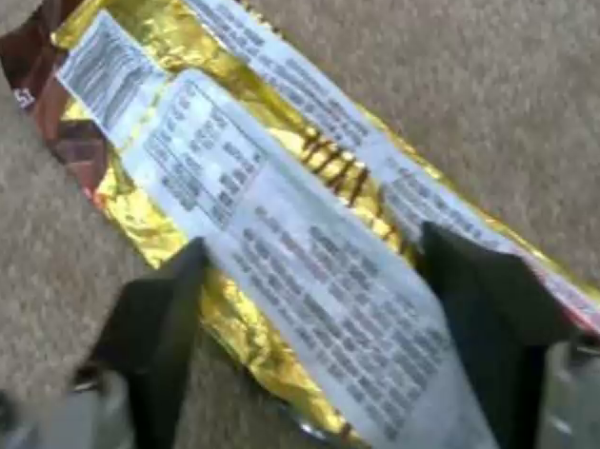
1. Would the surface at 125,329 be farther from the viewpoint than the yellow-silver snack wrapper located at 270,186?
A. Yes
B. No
B
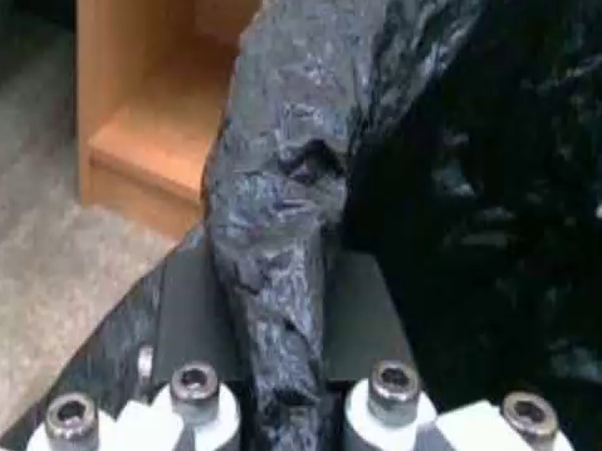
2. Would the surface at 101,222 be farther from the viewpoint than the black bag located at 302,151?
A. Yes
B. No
A
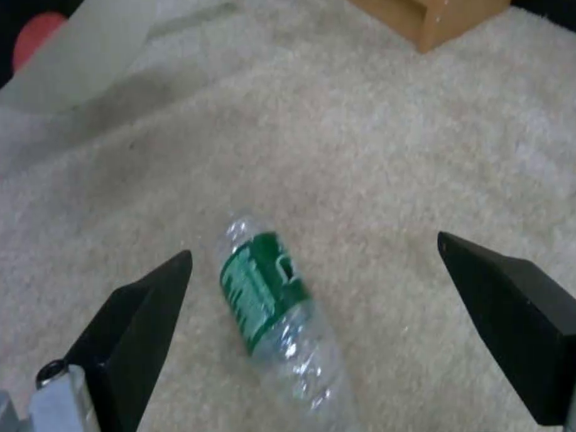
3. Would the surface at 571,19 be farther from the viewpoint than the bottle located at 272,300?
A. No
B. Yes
B
